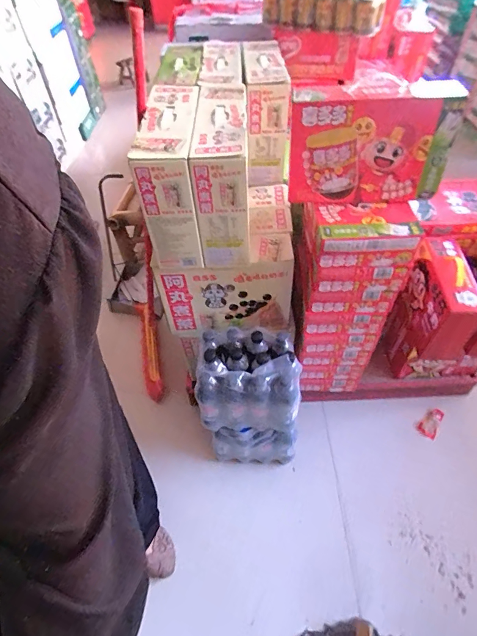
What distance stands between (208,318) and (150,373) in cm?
41.5

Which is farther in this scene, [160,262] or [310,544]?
[310,544]

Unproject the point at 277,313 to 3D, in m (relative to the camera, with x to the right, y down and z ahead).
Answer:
(0.114, -0.013, 1.060)

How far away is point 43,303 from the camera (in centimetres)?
15.5

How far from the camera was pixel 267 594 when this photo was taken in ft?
3.353

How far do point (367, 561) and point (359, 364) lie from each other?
561 millimetres

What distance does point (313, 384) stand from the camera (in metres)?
1.247

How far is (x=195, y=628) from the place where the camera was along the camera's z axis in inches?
39.27

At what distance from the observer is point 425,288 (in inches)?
43.98

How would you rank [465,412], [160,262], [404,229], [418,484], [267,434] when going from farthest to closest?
[465,412], [418,484], [267,434], [160,262], [404,229]

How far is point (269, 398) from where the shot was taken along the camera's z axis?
0.910 meters

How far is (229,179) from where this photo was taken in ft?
2.338

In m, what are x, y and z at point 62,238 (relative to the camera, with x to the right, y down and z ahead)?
(-0.077, -0.035, 0.163)

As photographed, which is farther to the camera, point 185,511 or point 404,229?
point 185,511

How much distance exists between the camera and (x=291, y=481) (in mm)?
1200

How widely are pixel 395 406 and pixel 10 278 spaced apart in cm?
142.0

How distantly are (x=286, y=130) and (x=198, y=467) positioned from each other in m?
1.100

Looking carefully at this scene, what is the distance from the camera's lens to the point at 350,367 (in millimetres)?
1159

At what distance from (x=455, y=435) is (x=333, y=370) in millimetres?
544

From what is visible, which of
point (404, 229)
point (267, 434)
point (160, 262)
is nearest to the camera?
point (404, 229)

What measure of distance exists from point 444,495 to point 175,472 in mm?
886

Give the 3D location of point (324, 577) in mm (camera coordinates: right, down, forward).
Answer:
(239, 724, 1017)
